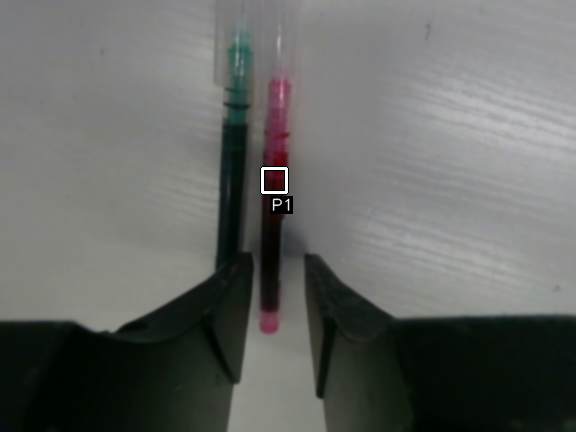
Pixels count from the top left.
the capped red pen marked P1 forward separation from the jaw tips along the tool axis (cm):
1.7
